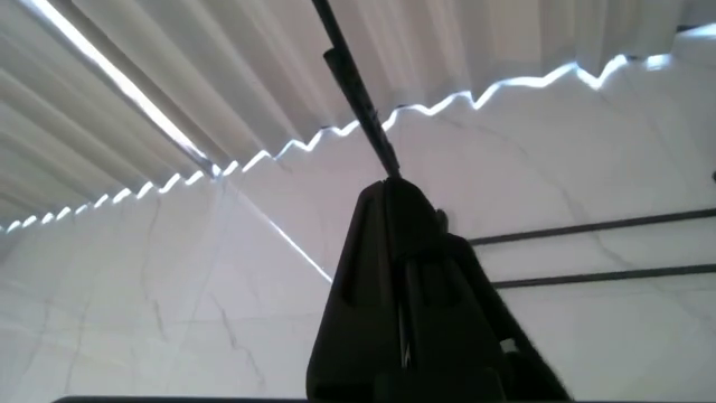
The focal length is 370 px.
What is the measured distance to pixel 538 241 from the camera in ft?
3.32

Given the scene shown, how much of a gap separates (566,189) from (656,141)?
0.943ft

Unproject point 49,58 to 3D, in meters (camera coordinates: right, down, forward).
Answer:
(-1.098, -0.530, 1.319)

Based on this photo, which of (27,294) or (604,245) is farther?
(27,294)

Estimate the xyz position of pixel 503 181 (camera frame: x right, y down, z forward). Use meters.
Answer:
(0.491, -0.072, 1.171)

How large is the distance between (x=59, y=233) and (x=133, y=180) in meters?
0.64

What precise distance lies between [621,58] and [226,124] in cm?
151.2

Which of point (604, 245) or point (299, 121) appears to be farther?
point (299, 121)

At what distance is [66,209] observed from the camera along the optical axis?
219.8cm

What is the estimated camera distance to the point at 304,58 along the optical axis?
4.300 ft

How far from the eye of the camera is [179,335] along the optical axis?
1.31 meters

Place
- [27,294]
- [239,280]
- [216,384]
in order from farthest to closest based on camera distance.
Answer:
[27,294]
[239,280]
[216,384]

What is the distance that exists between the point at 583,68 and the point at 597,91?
10.8 cm

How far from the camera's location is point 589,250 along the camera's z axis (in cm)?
94.6

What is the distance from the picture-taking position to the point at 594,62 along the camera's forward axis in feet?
3.99

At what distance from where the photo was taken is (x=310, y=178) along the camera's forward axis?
1.53 metres

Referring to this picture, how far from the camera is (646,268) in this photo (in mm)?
867

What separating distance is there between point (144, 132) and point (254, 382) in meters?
1.18

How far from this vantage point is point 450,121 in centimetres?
140.5

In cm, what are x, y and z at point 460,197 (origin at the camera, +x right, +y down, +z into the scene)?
(35.8, -2.1, 120.3)

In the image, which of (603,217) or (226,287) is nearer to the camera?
(603,217)

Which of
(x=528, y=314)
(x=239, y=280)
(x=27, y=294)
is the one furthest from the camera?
(x=27, y=294)

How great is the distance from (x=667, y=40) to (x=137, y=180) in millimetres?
2300
